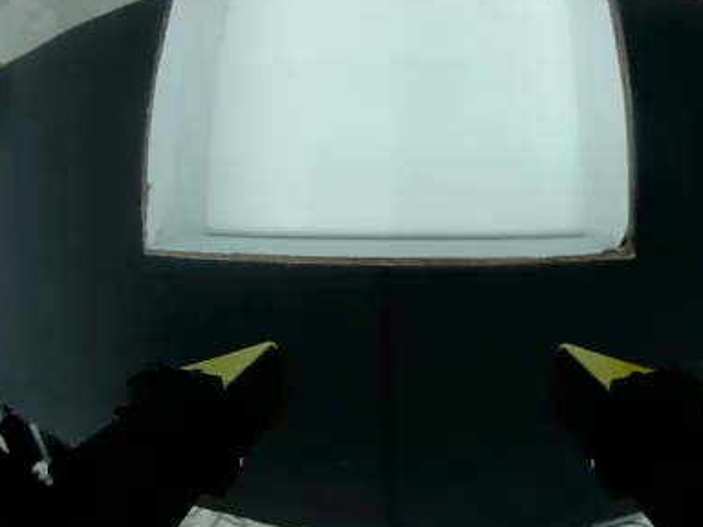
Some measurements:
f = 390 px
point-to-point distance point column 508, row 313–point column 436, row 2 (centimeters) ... 31.4
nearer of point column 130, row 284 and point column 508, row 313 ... point column 508, row 313
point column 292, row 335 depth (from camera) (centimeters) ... 38.2
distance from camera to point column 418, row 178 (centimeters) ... 33.8
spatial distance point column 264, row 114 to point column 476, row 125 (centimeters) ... 20.7
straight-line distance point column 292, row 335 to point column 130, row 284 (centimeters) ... 21.5
